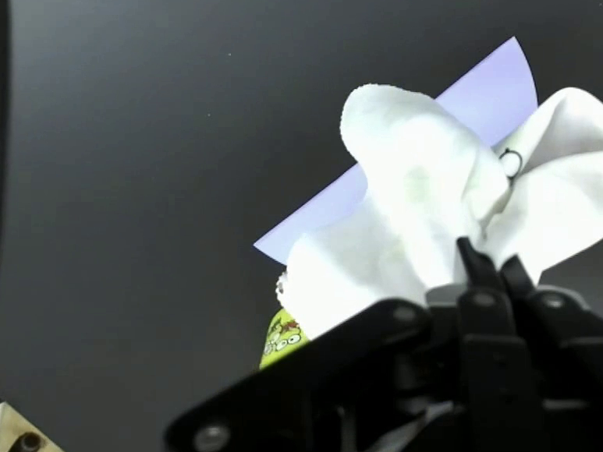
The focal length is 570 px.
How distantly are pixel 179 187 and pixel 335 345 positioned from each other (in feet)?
1.26

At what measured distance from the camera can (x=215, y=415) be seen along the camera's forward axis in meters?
0.09

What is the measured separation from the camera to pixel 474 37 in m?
0.39

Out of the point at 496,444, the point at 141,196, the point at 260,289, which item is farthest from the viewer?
the point at 260,289

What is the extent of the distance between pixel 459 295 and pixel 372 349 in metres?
0.03

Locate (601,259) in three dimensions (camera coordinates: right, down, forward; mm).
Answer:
(261, 30, 470)

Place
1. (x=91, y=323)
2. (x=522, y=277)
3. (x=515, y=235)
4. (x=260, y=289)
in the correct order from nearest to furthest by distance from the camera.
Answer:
(x=522, y=277) → (x=515, y=235) → (x=260, y=289) → (x=91, y=323)

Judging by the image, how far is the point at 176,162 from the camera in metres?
0.46

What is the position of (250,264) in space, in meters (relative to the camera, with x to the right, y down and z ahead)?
(-0.043, 0.033, 0.508)

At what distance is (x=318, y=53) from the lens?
1.335 feet

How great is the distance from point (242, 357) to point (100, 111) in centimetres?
25.7

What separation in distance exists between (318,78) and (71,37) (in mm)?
173

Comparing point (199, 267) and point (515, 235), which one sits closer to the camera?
point (515, 235)

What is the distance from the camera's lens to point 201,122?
0.44 m

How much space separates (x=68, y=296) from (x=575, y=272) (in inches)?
17.68

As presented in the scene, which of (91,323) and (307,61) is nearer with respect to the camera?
(307,61)

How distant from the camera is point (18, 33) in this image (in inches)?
16.77

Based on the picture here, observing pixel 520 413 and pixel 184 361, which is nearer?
pixel 520 413

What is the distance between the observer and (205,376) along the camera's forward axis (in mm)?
580

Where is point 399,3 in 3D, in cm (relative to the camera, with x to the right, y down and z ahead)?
(6.7, -15.3, 38.3)

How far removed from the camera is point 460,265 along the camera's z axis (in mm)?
153

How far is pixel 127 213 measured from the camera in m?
0.49

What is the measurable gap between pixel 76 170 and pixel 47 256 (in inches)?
3.61
